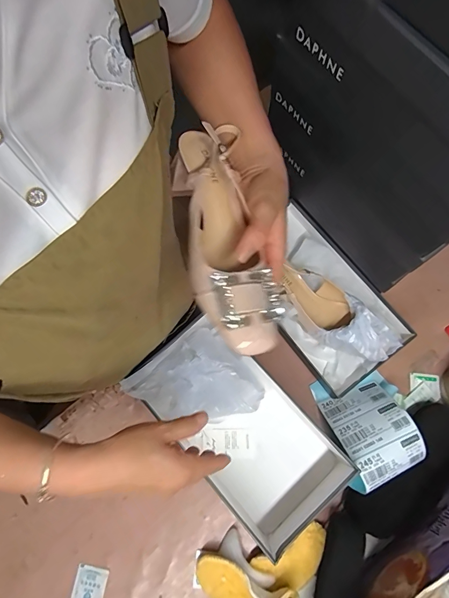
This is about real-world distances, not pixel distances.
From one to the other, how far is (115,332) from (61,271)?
12.5cm

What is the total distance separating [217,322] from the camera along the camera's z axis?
1.015ft

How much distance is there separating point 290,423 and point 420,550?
213 mm

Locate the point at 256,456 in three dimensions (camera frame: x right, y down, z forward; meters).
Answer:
(0.048, 0.238, 0.546)

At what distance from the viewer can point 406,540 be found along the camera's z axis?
0.473m

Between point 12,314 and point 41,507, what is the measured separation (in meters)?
0.437

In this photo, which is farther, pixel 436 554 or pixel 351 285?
pixel 351 285

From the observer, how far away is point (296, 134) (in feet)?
1.616

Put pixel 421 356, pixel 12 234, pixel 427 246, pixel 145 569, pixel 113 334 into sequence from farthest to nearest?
pixel 421 356, pixel 145 569, pixel 427 246, pixel 113 334, pixel 12 234

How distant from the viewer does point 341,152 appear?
1.413 feet

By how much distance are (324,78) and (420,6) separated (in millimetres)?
126

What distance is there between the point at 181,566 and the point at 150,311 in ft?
1.251

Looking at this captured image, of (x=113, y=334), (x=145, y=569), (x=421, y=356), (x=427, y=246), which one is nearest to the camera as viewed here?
(x=113, y=334)

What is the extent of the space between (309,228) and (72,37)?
489mm

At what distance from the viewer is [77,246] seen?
24.9cm

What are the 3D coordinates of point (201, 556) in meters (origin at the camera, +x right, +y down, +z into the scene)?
(-0.032, 0.358, 0.502)

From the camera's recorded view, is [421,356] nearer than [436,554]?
No

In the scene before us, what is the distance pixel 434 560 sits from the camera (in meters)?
0.414

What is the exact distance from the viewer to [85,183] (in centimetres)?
23.6

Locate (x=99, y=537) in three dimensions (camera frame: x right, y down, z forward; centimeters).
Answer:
(-18.0, 34.3, 52.0)

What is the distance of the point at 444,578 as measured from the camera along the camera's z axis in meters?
0.384

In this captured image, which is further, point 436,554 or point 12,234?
point 436,554

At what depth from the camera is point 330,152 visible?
450 millimetres
